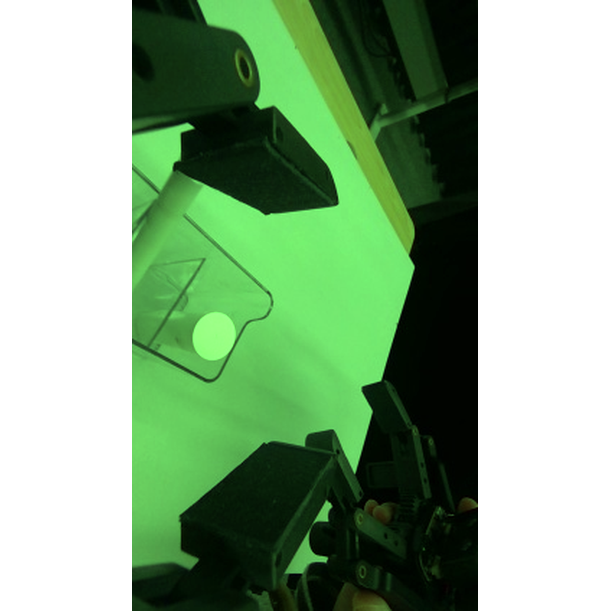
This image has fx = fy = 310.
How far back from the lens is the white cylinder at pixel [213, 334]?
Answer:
0.177 m
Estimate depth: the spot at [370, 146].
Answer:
0.503 m
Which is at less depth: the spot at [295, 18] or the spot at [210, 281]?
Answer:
the spot at [210, 281]
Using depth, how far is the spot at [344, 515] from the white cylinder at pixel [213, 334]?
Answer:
0.123 m
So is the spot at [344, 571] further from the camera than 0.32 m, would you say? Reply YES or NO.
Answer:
NO
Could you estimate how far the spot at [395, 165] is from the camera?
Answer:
1.900 m
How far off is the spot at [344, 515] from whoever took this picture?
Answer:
0.171 m
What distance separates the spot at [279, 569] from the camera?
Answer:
0.066 m
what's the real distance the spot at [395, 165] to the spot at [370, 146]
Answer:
1.585 m
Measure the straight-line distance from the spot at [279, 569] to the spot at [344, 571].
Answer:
0.127 m
